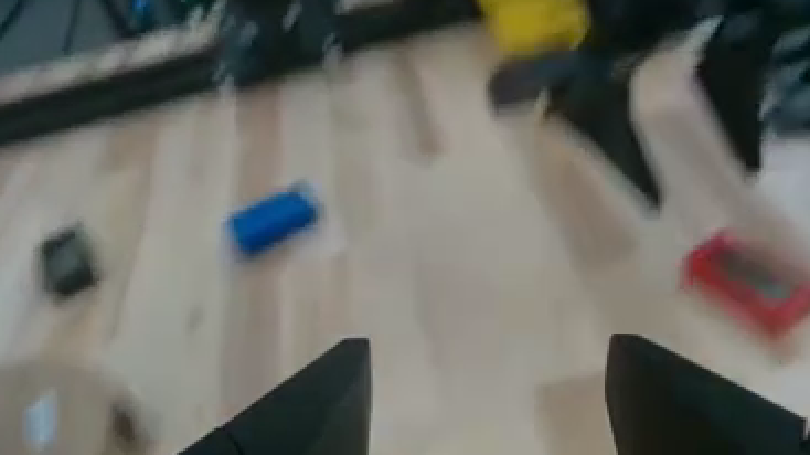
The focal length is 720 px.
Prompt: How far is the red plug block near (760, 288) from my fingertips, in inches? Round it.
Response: Approximately 12 inches.

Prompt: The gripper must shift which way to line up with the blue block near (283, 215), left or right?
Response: Left.

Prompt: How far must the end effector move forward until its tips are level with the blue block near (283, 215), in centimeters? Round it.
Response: Approximately 38 centimeters.

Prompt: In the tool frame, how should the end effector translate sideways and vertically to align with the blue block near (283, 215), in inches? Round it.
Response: 5 inches to the left; 4 inches down.

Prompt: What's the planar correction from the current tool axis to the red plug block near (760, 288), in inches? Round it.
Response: 6 inches to the right; 4 inches down.

